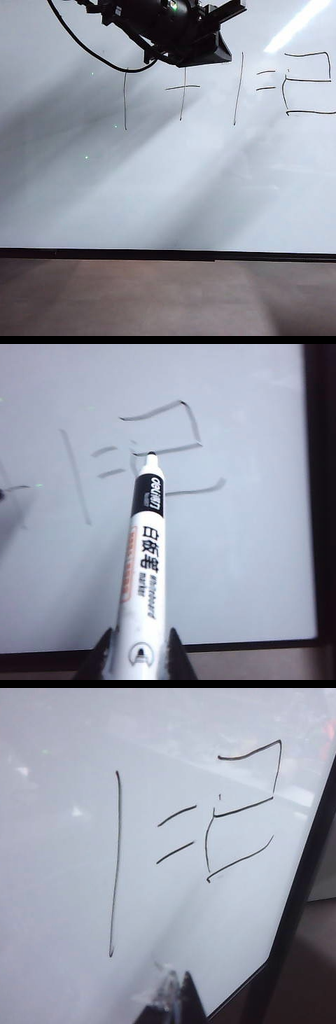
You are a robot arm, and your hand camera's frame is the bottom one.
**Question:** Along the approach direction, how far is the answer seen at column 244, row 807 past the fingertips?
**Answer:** Approximately 177 millimeters.

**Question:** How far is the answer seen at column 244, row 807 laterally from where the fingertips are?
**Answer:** Right 35 millimeters.

